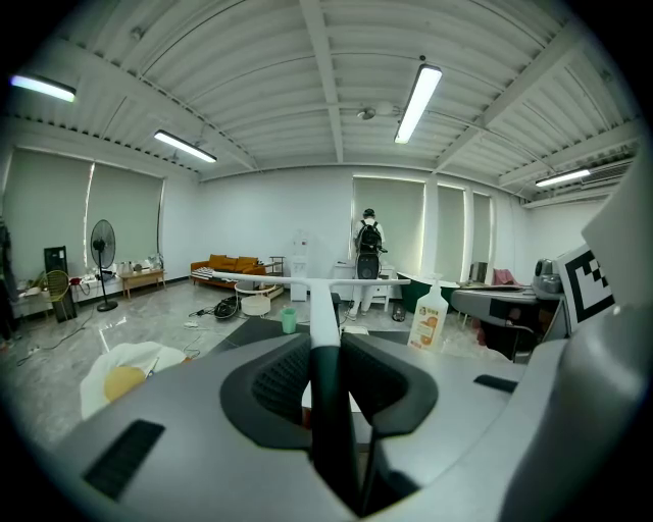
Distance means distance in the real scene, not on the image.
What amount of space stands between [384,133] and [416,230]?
7.006ft

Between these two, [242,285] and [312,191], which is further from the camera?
[312,191]

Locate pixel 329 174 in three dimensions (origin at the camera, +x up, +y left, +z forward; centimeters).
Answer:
(187.0, -11.0, 326.2)

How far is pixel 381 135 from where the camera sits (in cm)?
218.6

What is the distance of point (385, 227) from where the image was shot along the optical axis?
3250 millimetres

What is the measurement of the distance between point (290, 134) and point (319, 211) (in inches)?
65.36

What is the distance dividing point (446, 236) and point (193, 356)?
4813mm

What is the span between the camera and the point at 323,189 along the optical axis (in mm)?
3299

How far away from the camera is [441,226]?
9.995ft

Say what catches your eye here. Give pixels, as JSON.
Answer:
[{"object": "dark grip", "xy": [327, 408]}, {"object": "white shaft", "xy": [323, 311]}]

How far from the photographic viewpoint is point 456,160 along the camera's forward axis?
7.765ft

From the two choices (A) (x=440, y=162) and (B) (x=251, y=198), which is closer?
(A) (x=440, y=162)

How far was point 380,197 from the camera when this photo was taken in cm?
322.1

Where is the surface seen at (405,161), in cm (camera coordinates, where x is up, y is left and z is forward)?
(203.3, -172.4, 275.8)

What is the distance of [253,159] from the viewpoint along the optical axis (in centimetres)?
305.5

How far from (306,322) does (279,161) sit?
11.115 feet

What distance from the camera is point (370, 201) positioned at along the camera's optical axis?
325.2 centimetres
